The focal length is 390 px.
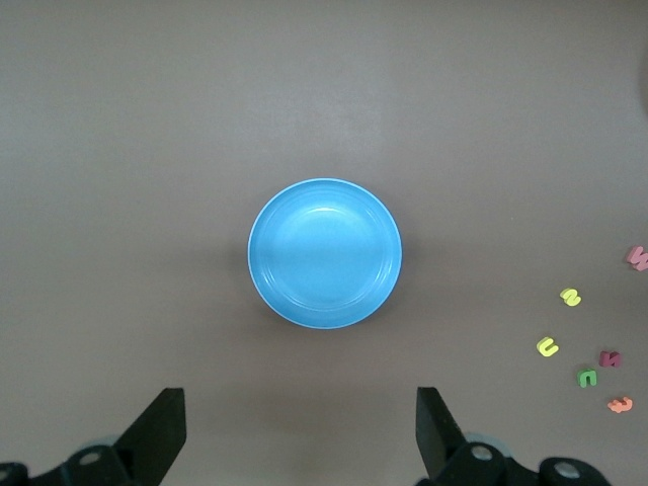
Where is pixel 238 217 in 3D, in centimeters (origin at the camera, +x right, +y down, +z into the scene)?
(-11.7, -4.0, 51.8)

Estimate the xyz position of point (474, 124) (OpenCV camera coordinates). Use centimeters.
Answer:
(18.9, -15.8, 50.1)

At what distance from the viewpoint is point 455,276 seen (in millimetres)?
537

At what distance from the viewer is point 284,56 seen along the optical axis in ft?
1.584

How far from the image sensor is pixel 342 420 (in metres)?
0.573

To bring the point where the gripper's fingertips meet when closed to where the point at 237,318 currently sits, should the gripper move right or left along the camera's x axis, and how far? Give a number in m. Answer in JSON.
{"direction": "left", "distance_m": 0.114}

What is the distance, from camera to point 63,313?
0.537m

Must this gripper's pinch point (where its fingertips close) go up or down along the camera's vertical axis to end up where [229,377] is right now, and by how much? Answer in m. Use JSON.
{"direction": "down", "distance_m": 0.123}

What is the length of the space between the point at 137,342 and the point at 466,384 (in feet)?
1.550

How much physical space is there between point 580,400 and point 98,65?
80.3 cm

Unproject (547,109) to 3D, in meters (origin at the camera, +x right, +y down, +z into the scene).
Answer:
(0.283, -0.177, 0.500)

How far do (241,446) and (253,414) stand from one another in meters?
0.055

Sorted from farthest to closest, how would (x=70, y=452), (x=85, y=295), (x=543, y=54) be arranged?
1. (x=70, y=452)
2. (x=85, y=295)
3. (x=543, y=54)

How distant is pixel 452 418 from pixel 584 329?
546 millimetres

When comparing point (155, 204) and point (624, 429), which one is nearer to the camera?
point (155, 204)

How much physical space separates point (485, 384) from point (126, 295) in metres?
0.523

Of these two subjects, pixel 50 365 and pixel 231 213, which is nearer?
pixel 231 213

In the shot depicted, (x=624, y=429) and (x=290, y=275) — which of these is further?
(x=624, y=429)

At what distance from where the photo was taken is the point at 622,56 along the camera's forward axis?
0.489 m

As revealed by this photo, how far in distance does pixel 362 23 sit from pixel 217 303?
40.6cm

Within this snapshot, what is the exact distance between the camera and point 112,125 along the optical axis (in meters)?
0.494

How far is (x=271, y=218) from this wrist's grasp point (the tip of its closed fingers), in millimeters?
361

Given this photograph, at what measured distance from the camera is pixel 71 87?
0.485m

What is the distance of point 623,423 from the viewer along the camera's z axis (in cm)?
58.3

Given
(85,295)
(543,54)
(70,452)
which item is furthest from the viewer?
(70,452)

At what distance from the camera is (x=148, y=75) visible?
1.588 feet

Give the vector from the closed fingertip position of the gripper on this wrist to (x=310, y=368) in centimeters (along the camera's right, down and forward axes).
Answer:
(-1.4, 10.9, 39.3)
